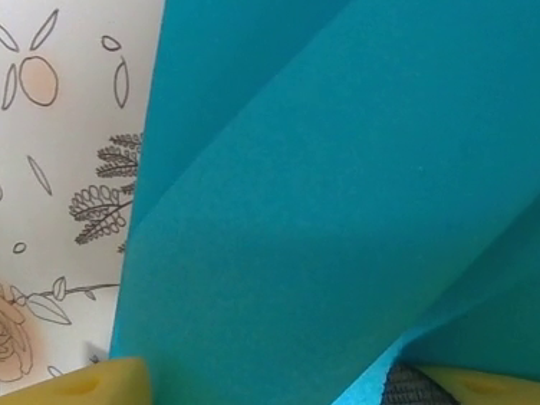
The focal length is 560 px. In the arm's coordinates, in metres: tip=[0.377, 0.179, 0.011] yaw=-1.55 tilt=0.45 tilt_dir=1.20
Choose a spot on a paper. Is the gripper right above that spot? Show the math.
Paper: pixel (420, 109)
Where the gripper would land: (287, 379)
Error right in the image ~ 0.021 m
Error up in the image ~ 0.048 m
Image right, in the arm's axes = (cos(yaw), sin(yaw)) = (cos(-1.55), sin(-1.55)) = (0.021, -1.000)
Image up, in the arm's axes = (-sin(yaw), cos(yaw)) = (1.000, 0.021)
Move = error right * image right + error up * image up = 0.021 * (0.021, -1.000) + 0.048 * (1.000, 0.021) = (0.048, -0.020) m
New position = tip + move = (0.377, 0.179) + (0.048, -0.020) = (0.425, 0.159) m
Length of the move = sqrt(0.048**2 + (-0.020)**2) = 0.052 m
Lined up (within 0.02 m)? 0.052 >= 0.02, so no
